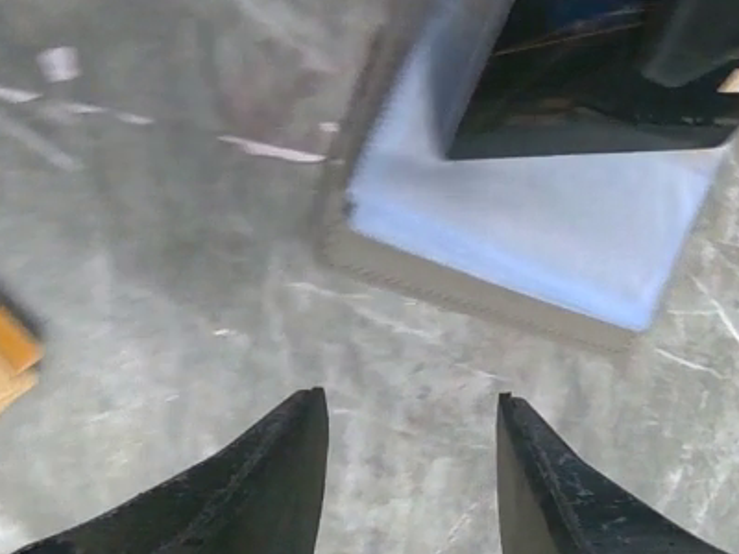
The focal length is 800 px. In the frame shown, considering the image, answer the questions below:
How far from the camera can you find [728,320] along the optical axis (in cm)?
24.4

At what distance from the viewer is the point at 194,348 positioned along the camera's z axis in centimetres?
21.1

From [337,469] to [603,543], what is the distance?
0.527ft

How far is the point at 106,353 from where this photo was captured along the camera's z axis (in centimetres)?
20.6

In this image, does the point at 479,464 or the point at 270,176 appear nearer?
the point at 270,176

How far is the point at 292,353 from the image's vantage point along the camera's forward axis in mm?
217

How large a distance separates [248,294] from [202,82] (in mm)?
53

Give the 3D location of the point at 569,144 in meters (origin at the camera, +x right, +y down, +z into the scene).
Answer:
(0.052, -0.034, 0.203)

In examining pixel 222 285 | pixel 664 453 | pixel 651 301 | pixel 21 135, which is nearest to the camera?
pixel 21 135

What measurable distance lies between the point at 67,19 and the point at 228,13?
0.034 metres

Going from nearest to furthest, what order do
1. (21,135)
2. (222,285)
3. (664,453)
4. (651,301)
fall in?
(21,135), (222,285), (651,301), (664,453)

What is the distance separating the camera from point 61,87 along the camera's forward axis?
0.186m

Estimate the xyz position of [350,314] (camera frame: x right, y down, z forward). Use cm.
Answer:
(-0.5, 1.0, 21.7)

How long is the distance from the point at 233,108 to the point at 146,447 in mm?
92

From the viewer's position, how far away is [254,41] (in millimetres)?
191

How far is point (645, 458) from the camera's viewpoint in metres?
0.254

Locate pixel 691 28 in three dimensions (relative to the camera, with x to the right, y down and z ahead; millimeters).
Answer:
(65, -50, 156)

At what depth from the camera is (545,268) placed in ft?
0.716

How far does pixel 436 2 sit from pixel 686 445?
165 mm

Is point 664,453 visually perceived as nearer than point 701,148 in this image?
No

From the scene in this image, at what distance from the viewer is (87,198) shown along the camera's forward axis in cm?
19.4

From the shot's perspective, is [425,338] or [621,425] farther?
[621,425]

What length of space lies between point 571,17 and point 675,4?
0.034 metres
